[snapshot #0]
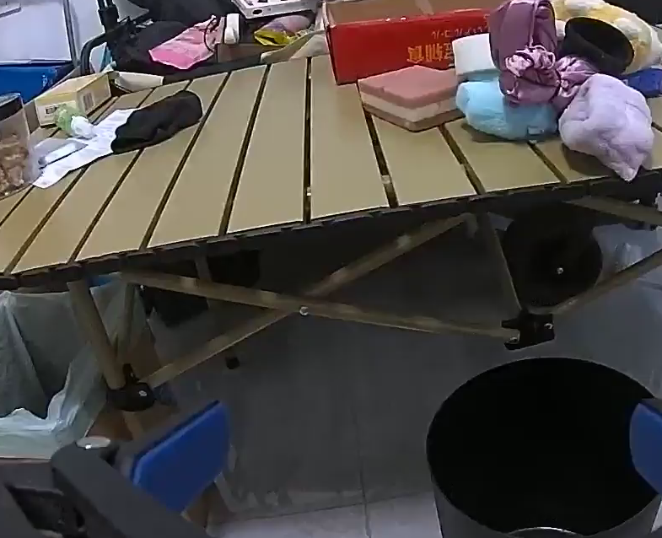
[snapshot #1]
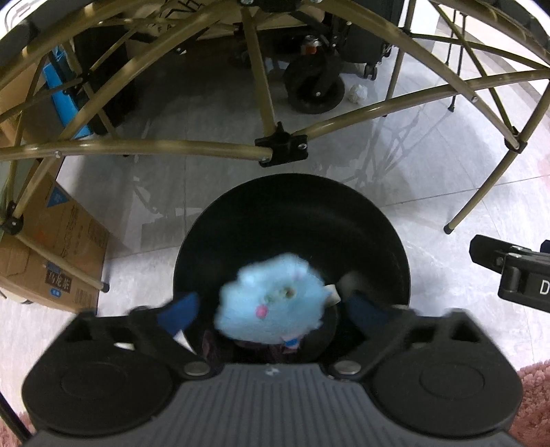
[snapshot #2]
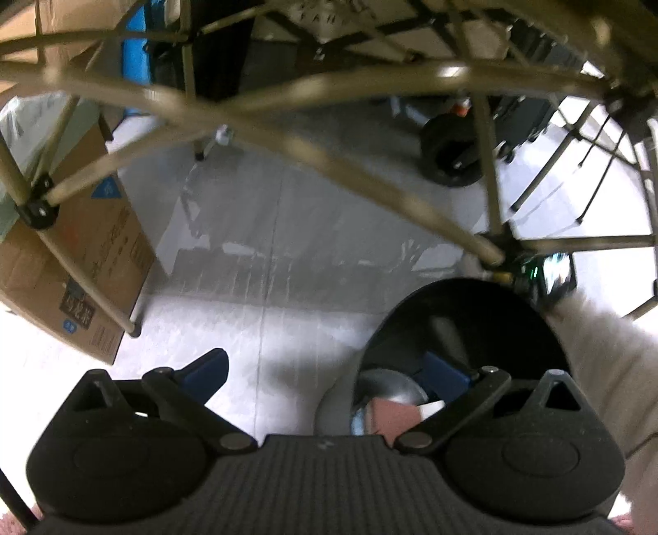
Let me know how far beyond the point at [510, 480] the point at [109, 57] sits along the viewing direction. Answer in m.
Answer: 0.431 meters
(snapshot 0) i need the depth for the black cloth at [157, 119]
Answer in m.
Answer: 0.648 meters
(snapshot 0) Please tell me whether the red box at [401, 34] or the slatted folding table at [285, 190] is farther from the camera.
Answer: the red box
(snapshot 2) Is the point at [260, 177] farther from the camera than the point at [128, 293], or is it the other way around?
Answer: the point at [260, 177]
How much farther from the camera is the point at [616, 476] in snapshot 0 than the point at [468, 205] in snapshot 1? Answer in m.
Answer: 0.155 meters
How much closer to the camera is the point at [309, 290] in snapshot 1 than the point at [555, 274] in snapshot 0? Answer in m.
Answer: 0.918 meters
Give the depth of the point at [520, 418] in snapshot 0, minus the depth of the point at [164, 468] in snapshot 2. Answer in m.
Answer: 0.561 meters
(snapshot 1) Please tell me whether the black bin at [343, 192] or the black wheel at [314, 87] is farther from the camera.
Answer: the black wheel
